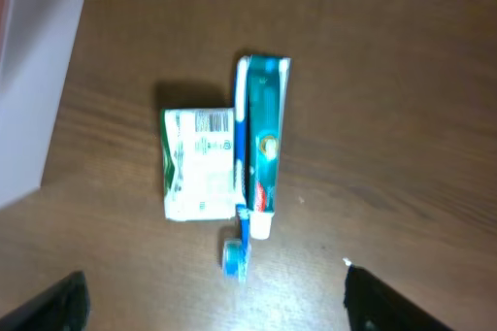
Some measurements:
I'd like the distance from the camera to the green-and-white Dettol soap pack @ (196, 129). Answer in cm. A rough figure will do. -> Approximately 23 centimetres.
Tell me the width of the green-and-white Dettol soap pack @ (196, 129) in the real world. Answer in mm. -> Approximately 53 millimetres.
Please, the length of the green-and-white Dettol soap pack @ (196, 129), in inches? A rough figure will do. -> Approximately 3 inches.
